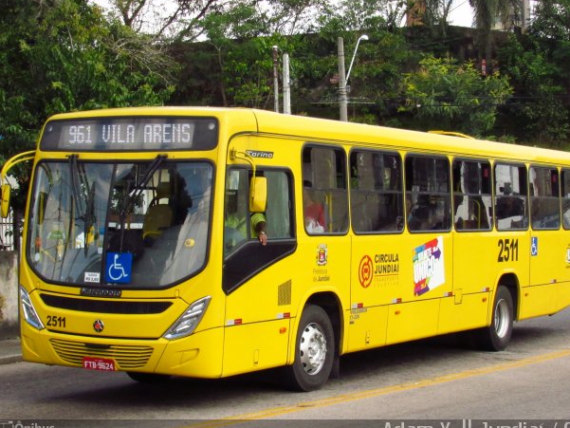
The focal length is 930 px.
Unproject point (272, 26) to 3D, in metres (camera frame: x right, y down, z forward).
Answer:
(-0.60, -9.13, 45.02)

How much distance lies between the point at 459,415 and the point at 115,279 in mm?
3560

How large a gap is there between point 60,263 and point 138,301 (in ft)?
3.44

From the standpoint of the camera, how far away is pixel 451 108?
1726 inches

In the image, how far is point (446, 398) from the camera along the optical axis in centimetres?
989

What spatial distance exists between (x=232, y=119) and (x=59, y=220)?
2038mm

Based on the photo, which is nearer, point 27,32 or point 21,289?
point 21,289

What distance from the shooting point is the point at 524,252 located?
14880 mm

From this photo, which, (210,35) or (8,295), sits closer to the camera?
(8,295)

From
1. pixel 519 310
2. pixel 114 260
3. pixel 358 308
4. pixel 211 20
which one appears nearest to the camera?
pixel 114 260

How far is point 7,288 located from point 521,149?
8.93 meters

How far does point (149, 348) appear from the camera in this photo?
867cm

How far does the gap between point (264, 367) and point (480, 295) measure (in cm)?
529

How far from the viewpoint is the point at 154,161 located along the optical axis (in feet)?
29.6

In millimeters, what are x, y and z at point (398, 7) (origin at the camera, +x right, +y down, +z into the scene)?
(5975, -10854, 48583)

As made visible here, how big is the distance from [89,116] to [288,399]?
3.60m

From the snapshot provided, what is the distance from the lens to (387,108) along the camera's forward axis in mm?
46547

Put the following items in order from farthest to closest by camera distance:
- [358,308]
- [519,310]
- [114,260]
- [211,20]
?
[211,20] > [519,310] > [358,308] > [114,260]

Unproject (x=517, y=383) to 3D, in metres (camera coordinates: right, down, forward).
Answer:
(2.74, 2.00, 10.90)

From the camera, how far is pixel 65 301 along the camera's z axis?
9.08m

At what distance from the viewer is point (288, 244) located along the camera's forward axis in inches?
385

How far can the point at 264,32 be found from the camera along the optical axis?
44237 millimetres
